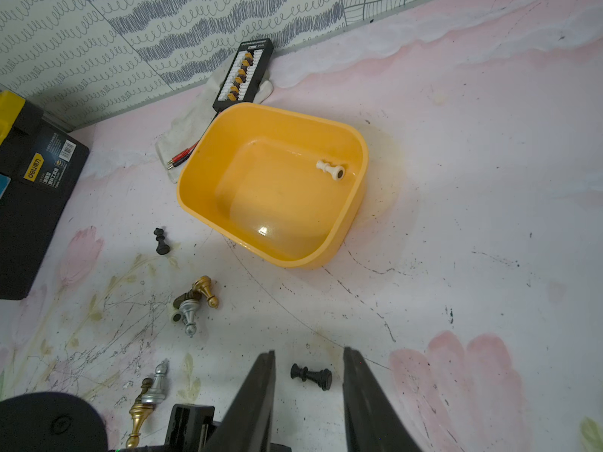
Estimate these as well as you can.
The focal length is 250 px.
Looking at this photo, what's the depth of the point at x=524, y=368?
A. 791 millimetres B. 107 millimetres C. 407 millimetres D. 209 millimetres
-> D.
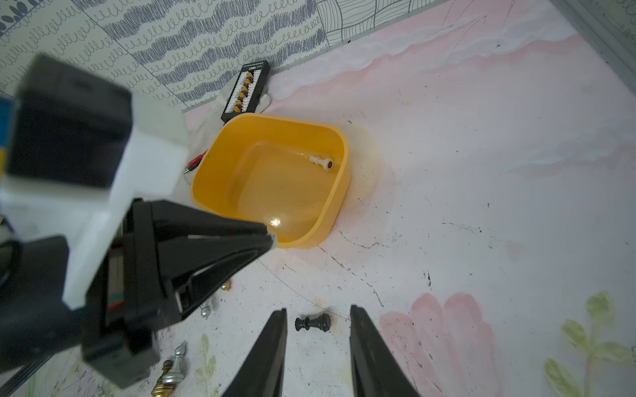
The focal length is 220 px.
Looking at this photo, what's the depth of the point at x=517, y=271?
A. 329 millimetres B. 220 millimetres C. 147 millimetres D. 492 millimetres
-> B.
